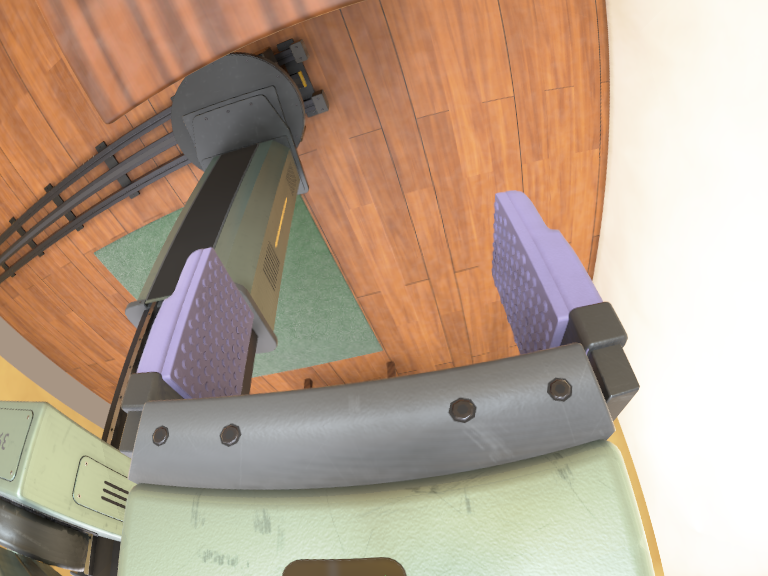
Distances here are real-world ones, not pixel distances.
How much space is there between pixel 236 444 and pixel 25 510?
388 mm

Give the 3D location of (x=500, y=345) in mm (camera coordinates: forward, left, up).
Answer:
(2436, -781, -385)

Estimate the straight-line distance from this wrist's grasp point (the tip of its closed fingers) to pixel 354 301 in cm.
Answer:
186.6

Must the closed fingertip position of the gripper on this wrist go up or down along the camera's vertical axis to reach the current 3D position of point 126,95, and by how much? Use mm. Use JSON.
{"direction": "up", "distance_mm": 258}

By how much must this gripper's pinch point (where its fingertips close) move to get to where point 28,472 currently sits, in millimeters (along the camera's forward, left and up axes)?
(44, 267, -153)

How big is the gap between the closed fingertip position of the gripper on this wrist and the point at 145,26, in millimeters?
480

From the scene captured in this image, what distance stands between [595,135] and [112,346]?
3.133 m

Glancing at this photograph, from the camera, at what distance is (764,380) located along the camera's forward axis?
2.210 ft

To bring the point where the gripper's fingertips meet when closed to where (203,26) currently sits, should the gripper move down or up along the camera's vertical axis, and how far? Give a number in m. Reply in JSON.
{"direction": "up", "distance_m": 0.312}

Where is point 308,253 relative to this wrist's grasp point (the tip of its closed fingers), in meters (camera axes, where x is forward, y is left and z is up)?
(1.595, 0.341, 0.150)

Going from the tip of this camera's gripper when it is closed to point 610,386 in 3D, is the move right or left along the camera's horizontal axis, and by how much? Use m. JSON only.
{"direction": "right", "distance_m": 0.054}

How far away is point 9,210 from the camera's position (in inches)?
50.98

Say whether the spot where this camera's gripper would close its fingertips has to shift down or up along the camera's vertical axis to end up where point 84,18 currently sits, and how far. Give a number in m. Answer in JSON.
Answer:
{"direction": "up", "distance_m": 0.347}

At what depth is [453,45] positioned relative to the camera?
43.30 inches

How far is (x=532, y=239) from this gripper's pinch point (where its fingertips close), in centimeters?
6.0

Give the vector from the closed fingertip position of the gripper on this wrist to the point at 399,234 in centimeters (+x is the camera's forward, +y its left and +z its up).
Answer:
(157.1, -7.9, 23.2)

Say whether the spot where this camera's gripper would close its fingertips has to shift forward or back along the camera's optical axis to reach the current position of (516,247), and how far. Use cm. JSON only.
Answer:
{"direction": "back", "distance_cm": 2.9}

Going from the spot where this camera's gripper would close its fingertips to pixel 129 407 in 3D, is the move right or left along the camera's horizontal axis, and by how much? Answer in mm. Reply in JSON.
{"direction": "left", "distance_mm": 56}

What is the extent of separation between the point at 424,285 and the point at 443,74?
107.4 cm

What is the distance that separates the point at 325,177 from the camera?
4.787ft
